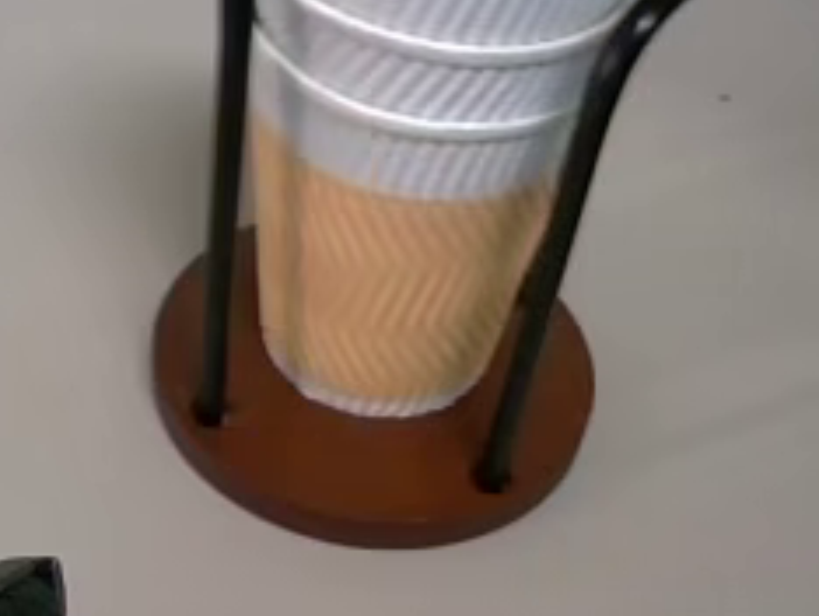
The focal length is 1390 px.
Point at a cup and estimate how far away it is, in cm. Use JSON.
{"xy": [397, 229], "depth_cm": 26.9}
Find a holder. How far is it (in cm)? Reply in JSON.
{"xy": [435, 477], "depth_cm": 31.0}
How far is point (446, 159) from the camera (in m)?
0.25
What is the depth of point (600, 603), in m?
0.30
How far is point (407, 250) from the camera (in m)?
0.27
